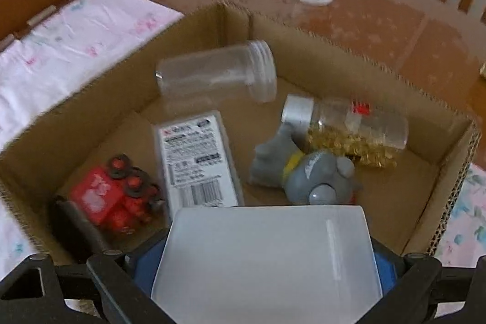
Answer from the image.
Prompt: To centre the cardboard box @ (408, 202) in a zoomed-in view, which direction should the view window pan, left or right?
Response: right

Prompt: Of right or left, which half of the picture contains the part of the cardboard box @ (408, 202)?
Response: right

